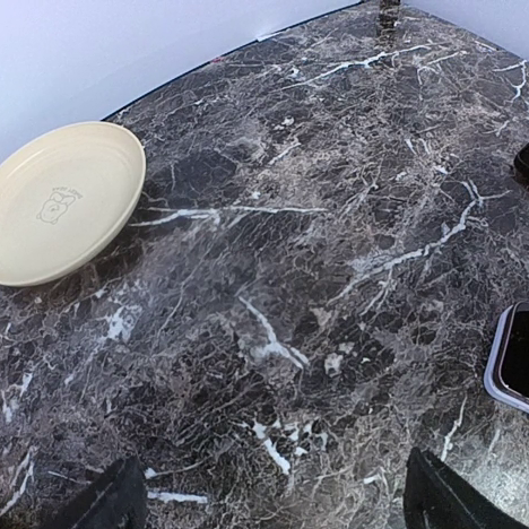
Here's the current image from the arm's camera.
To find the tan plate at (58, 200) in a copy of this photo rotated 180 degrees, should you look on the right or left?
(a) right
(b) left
a
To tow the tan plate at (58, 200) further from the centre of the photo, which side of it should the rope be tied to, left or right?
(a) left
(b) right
a
